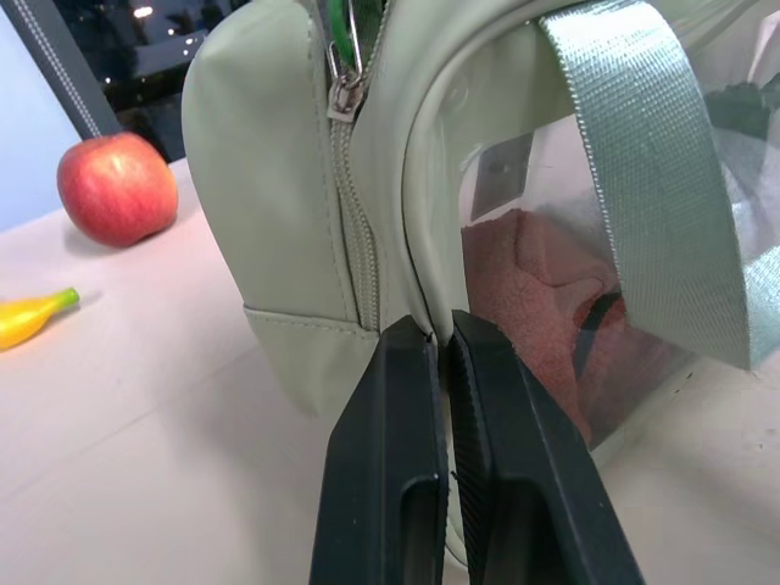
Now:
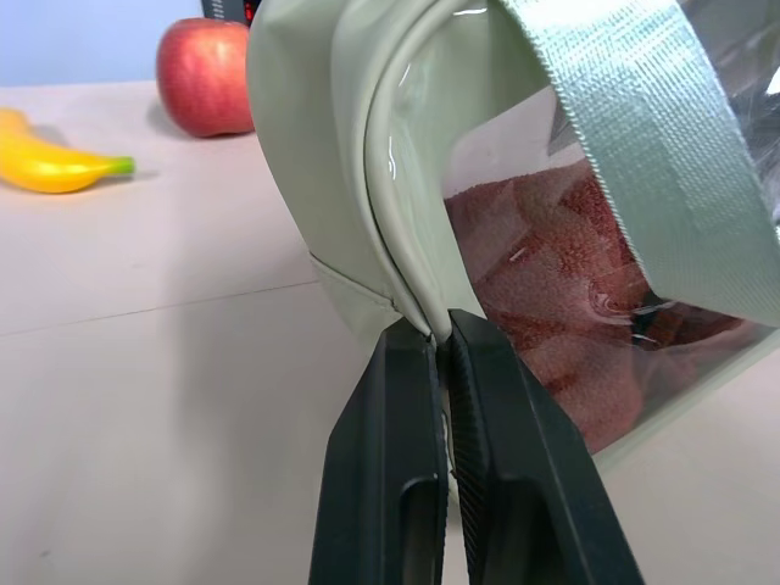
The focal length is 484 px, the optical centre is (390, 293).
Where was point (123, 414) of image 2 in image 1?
[168, 506]
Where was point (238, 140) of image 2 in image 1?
[160, 237]
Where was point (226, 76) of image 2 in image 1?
[131, 185]
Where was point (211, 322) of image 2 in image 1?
[210, 401]
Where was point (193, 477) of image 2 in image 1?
[252, 529]
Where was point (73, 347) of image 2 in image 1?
[95, 471]
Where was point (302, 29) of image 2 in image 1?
[222, 140]
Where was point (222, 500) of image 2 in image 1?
[285, 536]
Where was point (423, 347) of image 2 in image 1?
on the gripper
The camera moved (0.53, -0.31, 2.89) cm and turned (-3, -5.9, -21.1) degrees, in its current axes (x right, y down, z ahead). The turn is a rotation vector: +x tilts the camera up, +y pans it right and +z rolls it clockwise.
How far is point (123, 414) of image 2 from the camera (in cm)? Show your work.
In image 1: (168, 506)
Lens distortion: small
Corrected for the turn = (168, 506) rotated by (3, 5.9, 21.1) degrees = (175, 389)
Parallax in x = 175 - 123 = 52 px
Pixels from centre = 175 - 390 = -215 px
Depth = (focal length × move right - pixels from centre × move ahead) / parallax = (484 × 0.53 - (-215) × 2.89) / 52 = (256.52 - (-621.35)) / 52 = 877.87 / 52 = 16.9 cm
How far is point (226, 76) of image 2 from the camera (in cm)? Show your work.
In image 1: (131, 185)
Lens distortion: small
Corrected for the turn = (131, 185) rotated by (3, 5.9, 21.1) degrees = (245, 88)
Parallax in x = 245 - 226 = 19 px
Pixels from centre = 245 - 390 = -145 px
Depth = (focal length × move right - pixels from centre × move ahead) / parallax = (484 × 0.53 - (-145) × 2.89) / 19 = (256.52 - (-419.05)) / 19 = 675.57 / 19 = 35.6 cm
